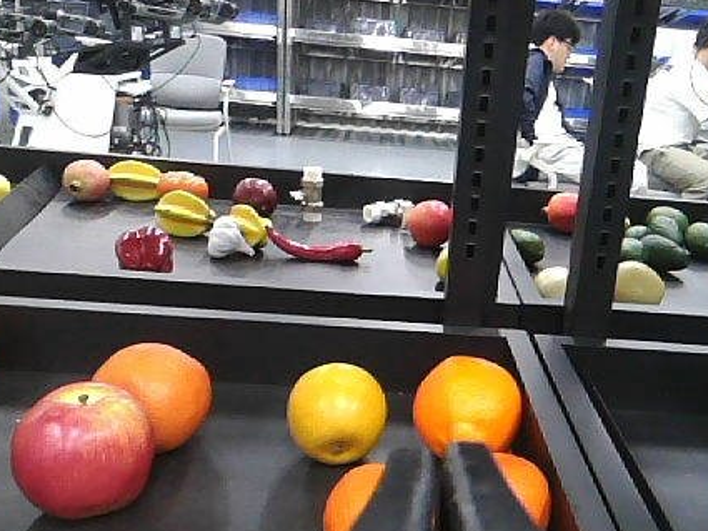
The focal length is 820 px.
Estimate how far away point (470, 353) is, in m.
0.840
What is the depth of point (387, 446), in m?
0.731
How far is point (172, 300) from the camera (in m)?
0.910
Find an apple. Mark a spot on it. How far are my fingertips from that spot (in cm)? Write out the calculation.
Where the fingertips would meet: pixel (442, 501), depth ≈ 12.0 cm
Apple: pixel (82, 446), depth ≈ 55.8 cm
Forward = object depth − fingertip depth = 55.8 − 12.0 = 43.8 cm
Right of the fingertips ≈ -24.2 cm
Down from the fingertips ≈ 7.1 cm
Distance = √(forward² + right² + down²) = √(43.8² + (-24.2)² + 7.1²) = 50.5 cm
